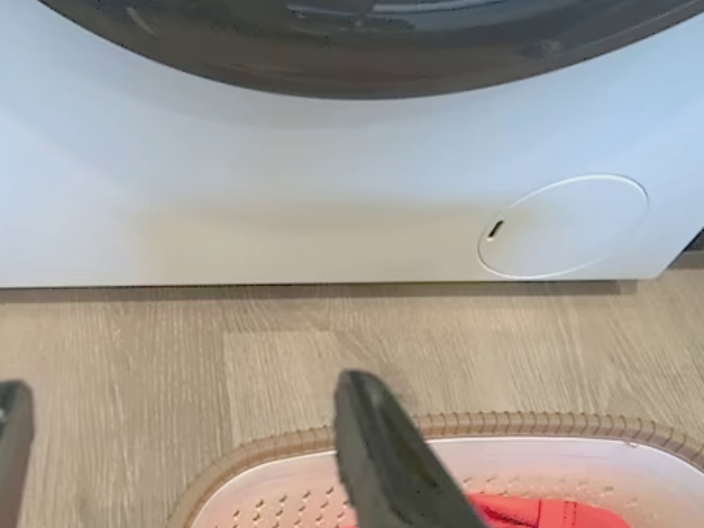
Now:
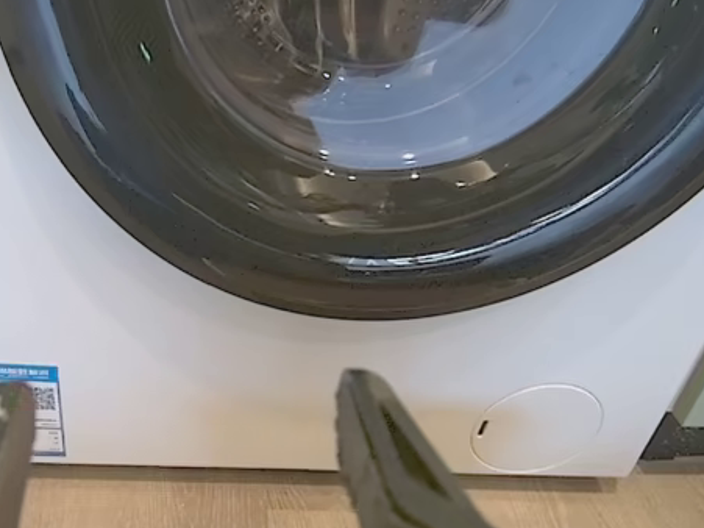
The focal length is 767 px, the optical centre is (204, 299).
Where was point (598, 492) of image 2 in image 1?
[616, 295]
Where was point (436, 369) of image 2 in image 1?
[444, 158]
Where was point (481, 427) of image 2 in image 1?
[493, 228]
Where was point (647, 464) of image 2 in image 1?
[677, 260]
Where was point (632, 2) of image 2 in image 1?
out of view
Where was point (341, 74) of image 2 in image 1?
out of view
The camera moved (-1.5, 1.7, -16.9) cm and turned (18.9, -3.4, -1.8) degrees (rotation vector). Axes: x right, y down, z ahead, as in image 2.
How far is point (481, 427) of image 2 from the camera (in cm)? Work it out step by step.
In image 1: (493, 228)
Lens distortion: small
Corrected for the turn = (493, 228) rotated by (-18.9, 3.4, 1.8) degrees = (553, 497)
Shift in x = 553 - 481 = 72 px
Pixels from centre = 553 - 204 = 349 px
Depth = (focal length * move right - pixels from centre * move ahead) / shift = (767 * (-1.5) - 349 * (-16.9)) / 72 = (-1150.5 - (-5898.1)) / 72 = 4747.6 / 72 = 65.9 cm
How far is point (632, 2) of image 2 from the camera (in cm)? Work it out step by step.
In image 1: out of view, so can't triangulate
Depth ≈ 44.8 cm
